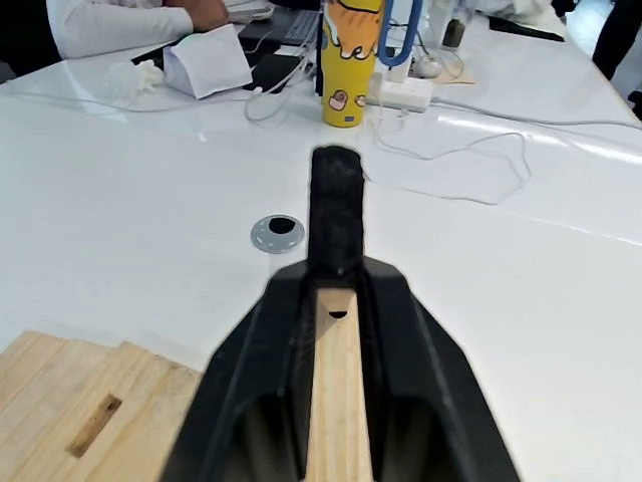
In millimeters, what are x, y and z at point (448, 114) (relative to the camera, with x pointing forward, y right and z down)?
(558, 223, -255)

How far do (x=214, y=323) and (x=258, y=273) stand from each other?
0.208 feet

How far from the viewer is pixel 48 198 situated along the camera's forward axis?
353 mm

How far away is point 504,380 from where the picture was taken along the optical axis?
9.54 inches

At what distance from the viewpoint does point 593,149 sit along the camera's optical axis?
1.656ft

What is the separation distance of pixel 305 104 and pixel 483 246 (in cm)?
40.2

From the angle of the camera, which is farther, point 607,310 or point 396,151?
point 396,151

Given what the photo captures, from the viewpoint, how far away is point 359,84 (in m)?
0.458

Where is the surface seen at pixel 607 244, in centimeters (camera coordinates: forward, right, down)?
(35.4, 32.8, -1.2)

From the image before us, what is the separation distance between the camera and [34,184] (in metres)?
0.369

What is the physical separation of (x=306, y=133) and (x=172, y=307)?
13.53 inches

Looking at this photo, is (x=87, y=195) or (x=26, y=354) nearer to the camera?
(x=26, y=354)

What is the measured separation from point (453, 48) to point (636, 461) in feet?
3.008

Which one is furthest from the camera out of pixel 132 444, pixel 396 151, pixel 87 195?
pixel 396 151

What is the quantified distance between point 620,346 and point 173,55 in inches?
27.88

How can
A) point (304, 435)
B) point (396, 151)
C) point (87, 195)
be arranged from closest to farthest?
point (304, 435), point (87, 195), point (396, 151)

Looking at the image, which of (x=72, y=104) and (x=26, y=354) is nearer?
(x=26, y=354)

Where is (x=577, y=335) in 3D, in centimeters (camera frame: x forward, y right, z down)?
(27.2, 22.4, 7.2)

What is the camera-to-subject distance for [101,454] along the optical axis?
175 mm

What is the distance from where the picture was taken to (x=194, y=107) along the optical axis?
522mm

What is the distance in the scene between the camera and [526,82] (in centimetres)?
69.0

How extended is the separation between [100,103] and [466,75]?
29.08 inches

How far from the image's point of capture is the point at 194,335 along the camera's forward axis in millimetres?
250
